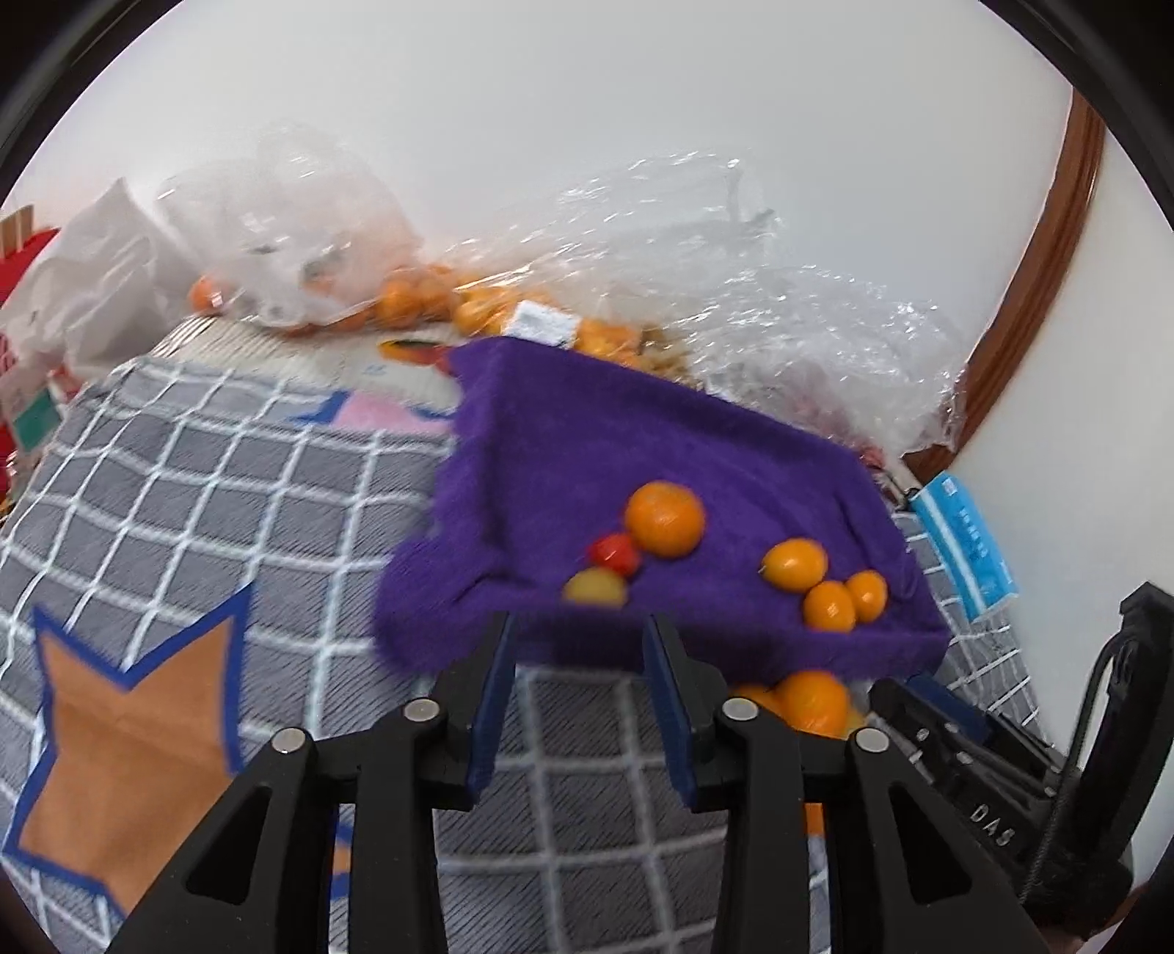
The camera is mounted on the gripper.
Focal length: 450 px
Query: Would a finger opening of 20 millimetres be wide enough for the round orange at (x=666, y=514)? Answer yes or no.
Result: no
Query: How far should the small red fruit at (x=613, y=551) move left/right, up/down and forward/back, in the camera's frame, to reach where the purple towel at (x=560, y=435) is?
Result: left 27 millimetres, then up 64 millimetres, then forward 75 millimetres
Query: How do I get the purple towel at (x=560, y=435) to the location of the round orange at (x=666, y=514)? Answer in camera directions: left/right, up/down, forward/back.
Result: right 55 millimetres, then down 48 millimetres, then back 56 millimetres
